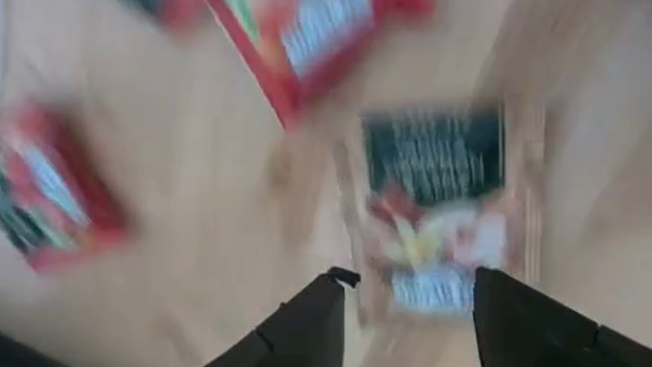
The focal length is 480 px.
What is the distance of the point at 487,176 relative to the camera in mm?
146

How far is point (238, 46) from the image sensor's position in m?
0.157

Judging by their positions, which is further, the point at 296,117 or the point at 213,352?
the point at 213,352

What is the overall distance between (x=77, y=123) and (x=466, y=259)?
156mm

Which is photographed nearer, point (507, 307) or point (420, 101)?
point (507, 307)

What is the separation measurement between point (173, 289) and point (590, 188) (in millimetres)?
169

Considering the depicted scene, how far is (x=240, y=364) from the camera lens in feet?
0.211

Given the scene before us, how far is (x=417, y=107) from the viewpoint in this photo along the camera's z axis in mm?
146

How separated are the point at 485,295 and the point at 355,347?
0.107 metres

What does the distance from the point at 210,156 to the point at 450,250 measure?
0.092 m

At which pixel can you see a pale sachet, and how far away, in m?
[433, 224], 0.158 m

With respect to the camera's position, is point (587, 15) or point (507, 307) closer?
point (507, 307)

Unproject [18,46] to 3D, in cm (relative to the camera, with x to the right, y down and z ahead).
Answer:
(-11.6, -5.1, 19.0)

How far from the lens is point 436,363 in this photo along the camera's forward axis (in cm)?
17.9

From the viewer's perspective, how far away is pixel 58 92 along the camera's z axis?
0.628ft

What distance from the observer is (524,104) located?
0.441ft

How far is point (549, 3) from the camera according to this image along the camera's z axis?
0.123m

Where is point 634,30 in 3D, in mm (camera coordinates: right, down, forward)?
(80, -40, 118)
